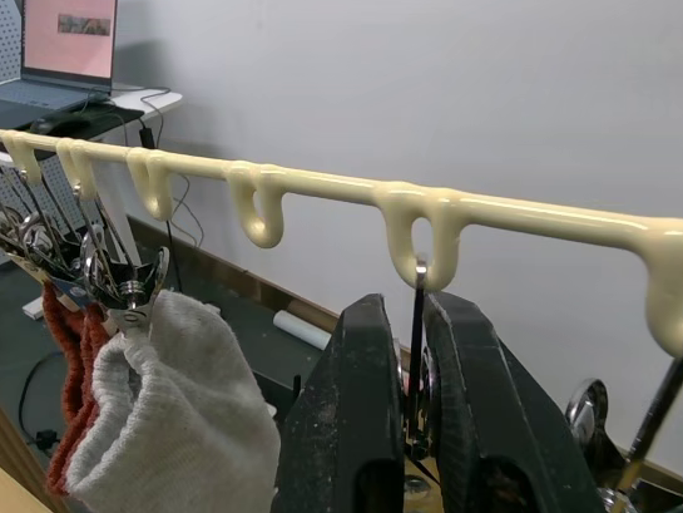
camera-to-point at (x=108, y=95) minus camera-to-point at (x=475, y=356)? 103.1 cm
What distance separates the point at (x=475, y=356) from the point at (x=108, y=95)? 122.5 cm
Which one's further back, the point at (x=489, y=391) or the point at (x=271, y=193)? the point at (x=271, y=193)
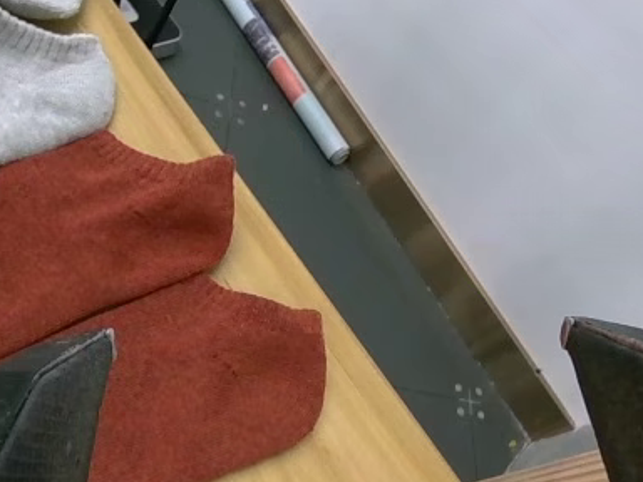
What distance separates the red socks at (x=52, y=253) from the point at (x=121, y=435)? 8.8 cm
Which one's further back, the point at (x=283, y=459) or the point at (x=583, y=345)? the point at (x=283, y=459)
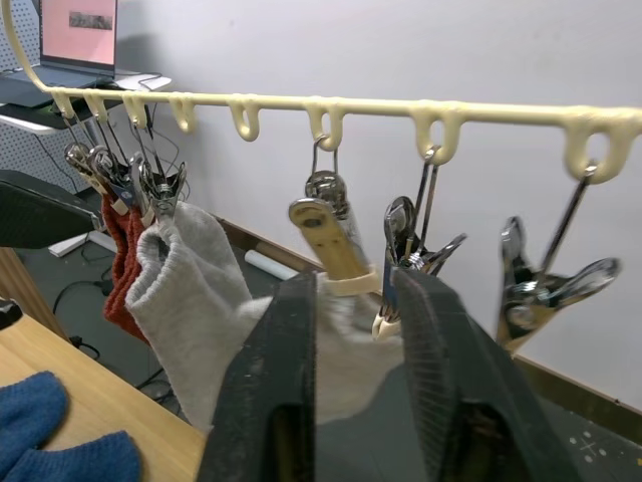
What distance separates the point at (x=460, y=333) from the point at (x=532, y=72)? 75.5 cm
Which one's further back, the point at (x=114, y=214) or the point at (x=28, y=458)? the point at (x=28, y=458)
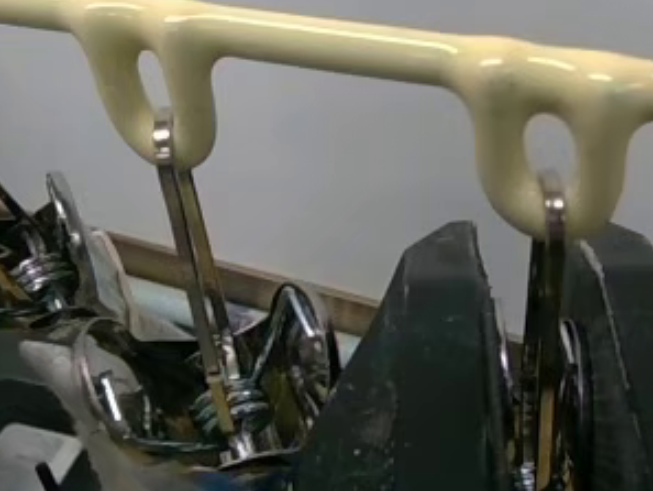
What distance separates the end clip at (x=541, y=291) from the point at (x=632, y=318)? 1.8 cm
